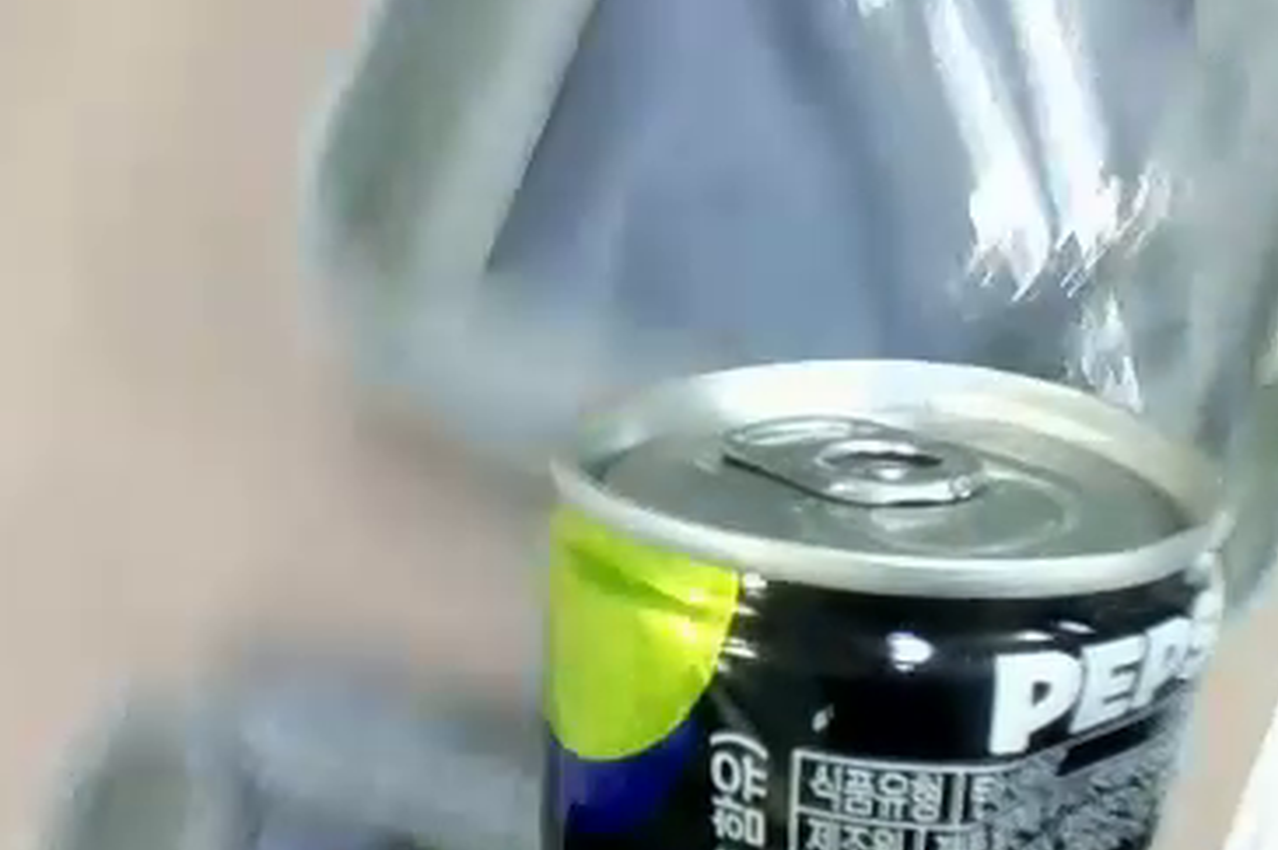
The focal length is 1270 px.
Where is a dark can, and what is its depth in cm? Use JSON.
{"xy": [891, 610], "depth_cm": 8.1}
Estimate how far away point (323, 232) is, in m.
0.223
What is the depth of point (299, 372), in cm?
32.7
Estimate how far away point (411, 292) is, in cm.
30.6
